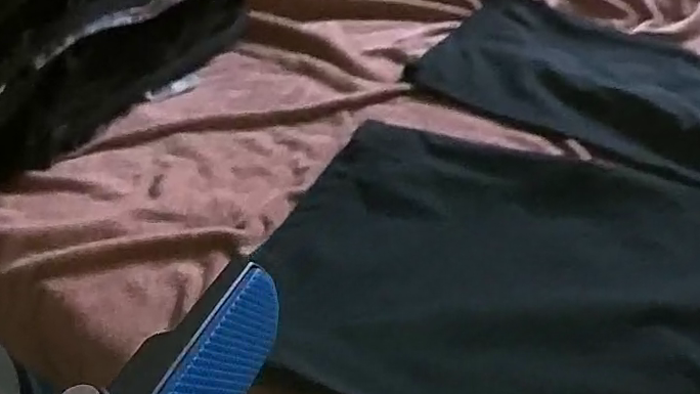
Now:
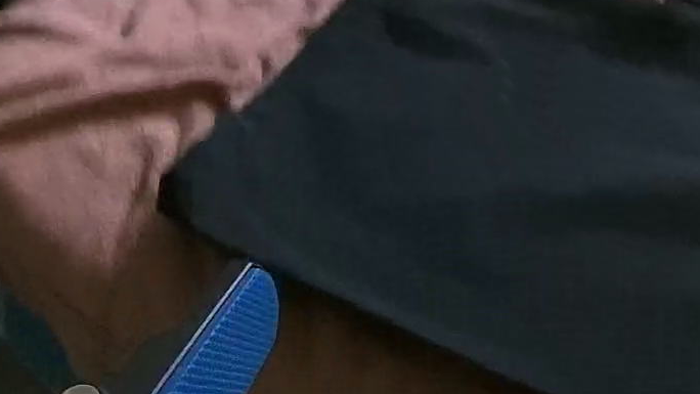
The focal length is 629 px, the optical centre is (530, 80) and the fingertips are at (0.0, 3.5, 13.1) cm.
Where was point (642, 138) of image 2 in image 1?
[557, 273]
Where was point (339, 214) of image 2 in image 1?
[323, 330]
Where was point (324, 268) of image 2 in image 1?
[314, 367]
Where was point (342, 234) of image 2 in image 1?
[326, 344]
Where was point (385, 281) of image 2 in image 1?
[356, 376]
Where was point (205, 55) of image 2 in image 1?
[218, 214]
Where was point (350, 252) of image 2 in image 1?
[331, 356]
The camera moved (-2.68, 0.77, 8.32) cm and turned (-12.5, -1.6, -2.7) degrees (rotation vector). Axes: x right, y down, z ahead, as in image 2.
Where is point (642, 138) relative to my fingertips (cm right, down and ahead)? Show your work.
Match in image 1: (557, 273)
Lens distortion: small
Corrected for the turn = (557, 273) rotated by (12.5, 1.6, 2.7) degrees = (568, 132)
Parallax in x = 568 - 642 = -74 px
Pixels from centre = 568 - 530 = 38 px
Depth = (focal length · move right - pixels from centre · move ahead) / parallax = (629 · (-2.68) - 38 · 8.32) / (-74) = (-1685.72 - 316.16) / (-74) = -2001.88 / (-74) = 27.1 cm
Right of the camera = (x - centre x) · depth / focal length = (642 - 530) · 27.1 / 629 = 4.8 cm
Down from the camera = (y - centre y) · depth / focal length = (138 - 80) · 27.1 / 629 = 2.5 cm
From the fingertips = (right, down, depth) - fingertips = (4.8, 2.5, 27.1) - (0.0, 3.5, 13.1) = (4.8, -1.0, 14.0) cm
Would closing now pinch that exact spot? no
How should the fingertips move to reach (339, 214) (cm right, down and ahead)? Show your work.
Match in image 1: (323, 330)
Lens distortion: too large to triangulate
Depth ≈ 19.2 cm
Right of the camera ≈ -6.1 cm
Down from the camera ≈ 4.3 cm
From the fingertips = (right, down, depth) - fingertips = (-6.1, 4.3, 19.2) - (0.0, 3.5, 13.1) = (-6.1, 0.8, 6.1) cm
Would closing now pinch that exact spot? no
